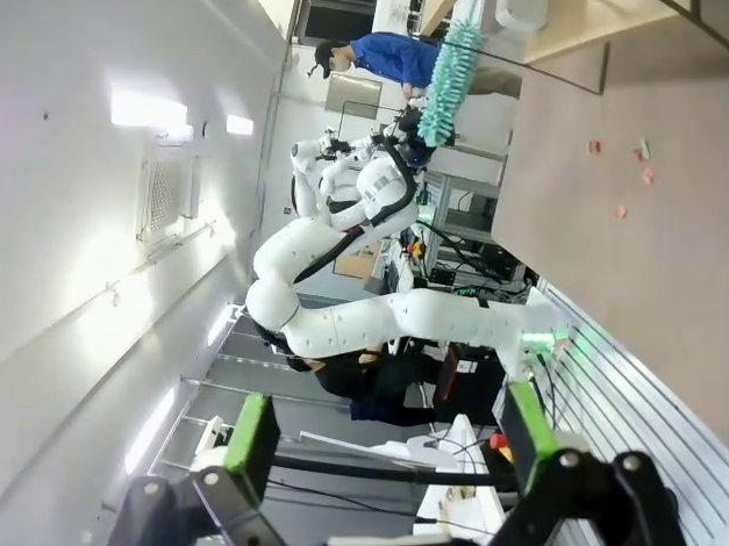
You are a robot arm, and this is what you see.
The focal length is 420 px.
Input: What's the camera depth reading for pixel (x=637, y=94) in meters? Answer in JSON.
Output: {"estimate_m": 0.51}
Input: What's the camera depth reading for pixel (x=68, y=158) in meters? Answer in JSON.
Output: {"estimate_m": 1.65}
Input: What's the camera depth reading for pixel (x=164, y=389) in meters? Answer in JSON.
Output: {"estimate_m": 3.17}
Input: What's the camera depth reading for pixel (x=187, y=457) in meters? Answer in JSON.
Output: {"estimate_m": 2.83}
